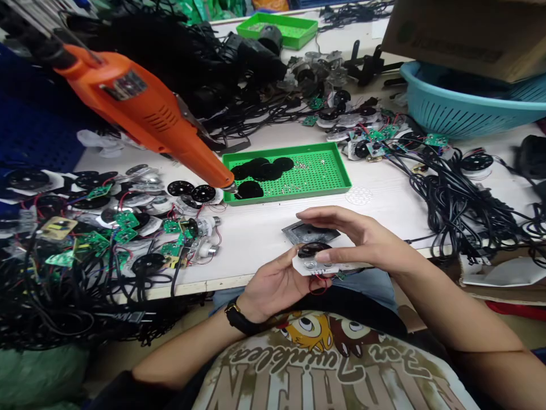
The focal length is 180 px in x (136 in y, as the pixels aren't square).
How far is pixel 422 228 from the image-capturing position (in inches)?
11.95

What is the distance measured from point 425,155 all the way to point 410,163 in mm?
40

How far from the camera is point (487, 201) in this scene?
0.843 ft

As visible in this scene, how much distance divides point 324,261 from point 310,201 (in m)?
0.204

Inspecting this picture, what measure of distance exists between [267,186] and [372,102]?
0.401 meters

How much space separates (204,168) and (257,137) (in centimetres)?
31.9

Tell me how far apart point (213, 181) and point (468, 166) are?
47.0cm

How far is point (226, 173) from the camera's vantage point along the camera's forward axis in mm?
233

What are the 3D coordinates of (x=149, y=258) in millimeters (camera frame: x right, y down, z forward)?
(-203, 117, 332)

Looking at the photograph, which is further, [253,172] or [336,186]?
[253,172]

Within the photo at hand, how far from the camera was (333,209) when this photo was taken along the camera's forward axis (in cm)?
20.7

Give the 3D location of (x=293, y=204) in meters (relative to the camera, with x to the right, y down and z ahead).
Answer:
(0.042, -0.003, 0.367)

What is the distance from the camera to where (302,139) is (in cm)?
44.5

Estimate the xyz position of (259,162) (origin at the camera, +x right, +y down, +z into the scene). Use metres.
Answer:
(-0.028, -0.122, 0.407)

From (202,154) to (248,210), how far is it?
0.678ft

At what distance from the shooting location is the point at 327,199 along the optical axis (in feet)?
1.178

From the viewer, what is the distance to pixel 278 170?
1.281ft

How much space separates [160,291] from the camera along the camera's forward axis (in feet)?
1.098

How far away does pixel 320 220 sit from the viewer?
25.4cm
